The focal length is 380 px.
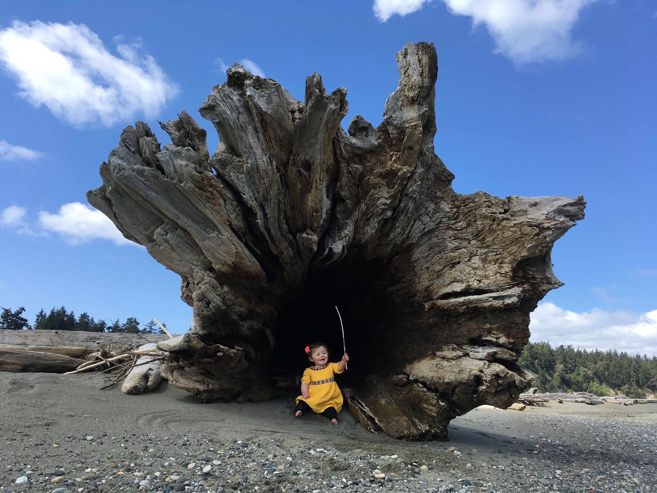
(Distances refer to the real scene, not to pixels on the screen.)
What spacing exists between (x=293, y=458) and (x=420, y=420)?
233 cm

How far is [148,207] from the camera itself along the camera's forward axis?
6.11m

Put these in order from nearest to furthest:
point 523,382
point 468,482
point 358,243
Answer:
point 468,482
point 523,382
point 358,243

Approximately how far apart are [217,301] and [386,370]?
3.24 metres

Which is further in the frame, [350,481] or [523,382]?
[523,382]

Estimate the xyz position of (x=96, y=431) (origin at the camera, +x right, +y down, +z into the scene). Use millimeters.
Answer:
(-2743, 2179, 4543)

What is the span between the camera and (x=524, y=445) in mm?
6609

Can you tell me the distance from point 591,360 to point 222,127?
7477cm

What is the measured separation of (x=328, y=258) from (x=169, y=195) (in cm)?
270

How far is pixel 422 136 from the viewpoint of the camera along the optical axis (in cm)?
636

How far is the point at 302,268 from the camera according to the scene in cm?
668

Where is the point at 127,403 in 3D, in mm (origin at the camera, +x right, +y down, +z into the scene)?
(-3057, 2385, 5863)

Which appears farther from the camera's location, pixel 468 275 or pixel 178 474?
pixel 468 275

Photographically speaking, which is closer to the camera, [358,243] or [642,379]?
[358,243]

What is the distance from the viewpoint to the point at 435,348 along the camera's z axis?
6086 millimetres

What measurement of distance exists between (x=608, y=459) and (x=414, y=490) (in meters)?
4.25

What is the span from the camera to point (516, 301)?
17.9 feet

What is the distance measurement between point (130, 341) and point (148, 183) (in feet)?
24.7

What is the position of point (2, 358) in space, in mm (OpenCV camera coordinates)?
(-5989, 2051, 7078)

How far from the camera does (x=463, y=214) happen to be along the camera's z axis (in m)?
6.43

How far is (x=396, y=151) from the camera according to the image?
20.6ft

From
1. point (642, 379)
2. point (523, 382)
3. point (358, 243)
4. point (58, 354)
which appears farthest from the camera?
point (642, 379)

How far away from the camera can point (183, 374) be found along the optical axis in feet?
19.6
